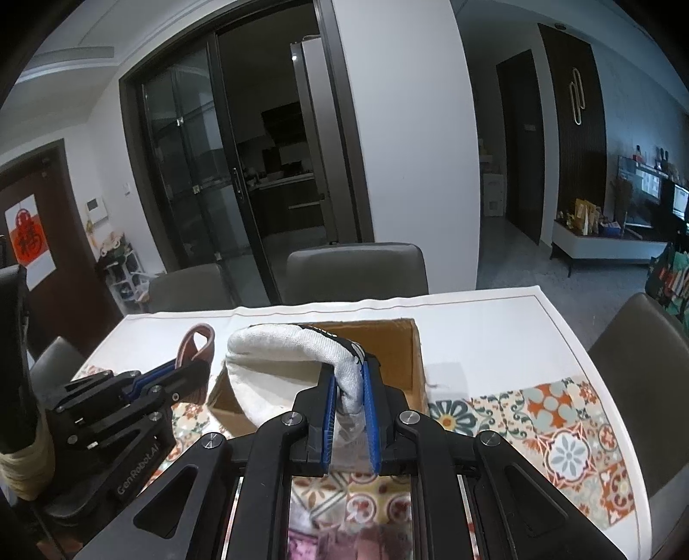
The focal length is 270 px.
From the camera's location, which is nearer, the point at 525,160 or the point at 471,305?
the point at 471,305

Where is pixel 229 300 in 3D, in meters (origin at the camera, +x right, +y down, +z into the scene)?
(-0.353, 0.009, 0.734)

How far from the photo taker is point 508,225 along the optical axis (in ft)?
8.99

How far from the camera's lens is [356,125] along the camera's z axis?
3.518 ft

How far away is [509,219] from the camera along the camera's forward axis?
285.7cm

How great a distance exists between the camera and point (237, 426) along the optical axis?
0.806 ft

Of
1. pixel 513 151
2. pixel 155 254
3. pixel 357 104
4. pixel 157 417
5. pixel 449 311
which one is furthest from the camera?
pixel 513 151

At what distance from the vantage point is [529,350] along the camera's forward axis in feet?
1.33

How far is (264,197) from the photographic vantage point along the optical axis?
3209mm

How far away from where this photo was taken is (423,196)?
122.5cm

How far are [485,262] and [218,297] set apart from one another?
211.5 centimetres

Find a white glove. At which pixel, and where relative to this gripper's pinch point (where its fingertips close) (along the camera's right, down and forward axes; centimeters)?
[284,349], offset (-3.2, -1.1, -0.4)

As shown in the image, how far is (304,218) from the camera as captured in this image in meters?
3.29

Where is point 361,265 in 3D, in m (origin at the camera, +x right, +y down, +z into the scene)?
(0.033, -0.077, 0.644)

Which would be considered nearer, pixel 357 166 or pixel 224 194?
pixel 357 166

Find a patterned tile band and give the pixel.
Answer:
(560,431)

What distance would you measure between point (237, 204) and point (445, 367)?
148.3 centimetres

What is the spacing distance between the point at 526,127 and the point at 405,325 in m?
2.96

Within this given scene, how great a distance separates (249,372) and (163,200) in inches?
76.89
